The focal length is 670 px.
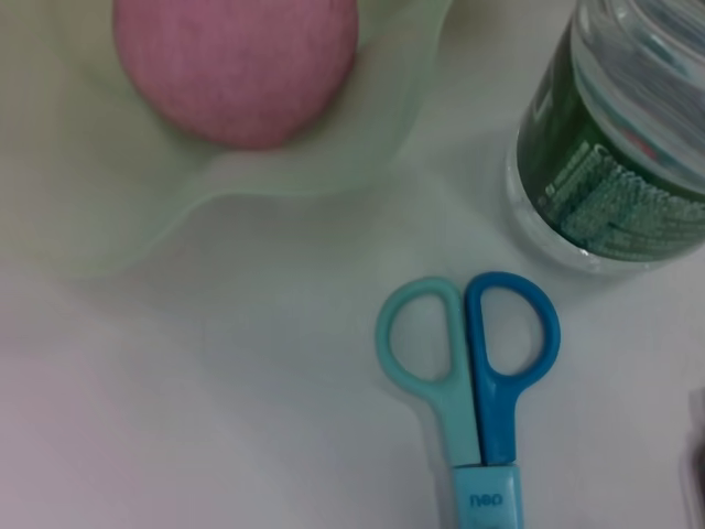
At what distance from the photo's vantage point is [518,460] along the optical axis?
0.636 feet

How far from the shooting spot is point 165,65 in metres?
0.174

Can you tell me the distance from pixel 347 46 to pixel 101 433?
13.4 centimetres

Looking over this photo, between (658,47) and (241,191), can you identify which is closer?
(658,47)

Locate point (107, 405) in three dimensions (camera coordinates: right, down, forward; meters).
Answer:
(-0.072, 0.042, 0.205)

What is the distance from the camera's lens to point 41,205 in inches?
8.64

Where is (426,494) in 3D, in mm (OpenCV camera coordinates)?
(23, 65, 193)

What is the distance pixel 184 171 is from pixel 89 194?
0.032 m

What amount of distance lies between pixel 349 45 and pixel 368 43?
12mm

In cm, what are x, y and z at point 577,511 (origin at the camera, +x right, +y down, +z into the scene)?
(6.5, 6.9, 19.0)

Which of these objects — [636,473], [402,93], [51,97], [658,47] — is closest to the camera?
[658,47]

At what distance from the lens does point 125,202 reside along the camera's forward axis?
21.8cm

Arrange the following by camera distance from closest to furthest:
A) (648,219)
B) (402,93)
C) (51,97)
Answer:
(648,219) < (402,93) < (51,97)

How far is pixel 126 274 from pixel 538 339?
0.129 meters

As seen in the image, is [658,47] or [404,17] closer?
[658,47]

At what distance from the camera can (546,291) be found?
8.03 inches

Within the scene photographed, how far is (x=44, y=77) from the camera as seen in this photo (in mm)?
229

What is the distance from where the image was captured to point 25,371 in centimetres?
20.9

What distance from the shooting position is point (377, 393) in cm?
20.0

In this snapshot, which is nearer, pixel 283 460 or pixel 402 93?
pixel 402 93

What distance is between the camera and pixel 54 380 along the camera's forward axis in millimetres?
208

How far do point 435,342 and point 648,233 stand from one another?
0.237ft

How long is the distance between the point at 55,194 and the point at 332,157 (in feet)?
0.326
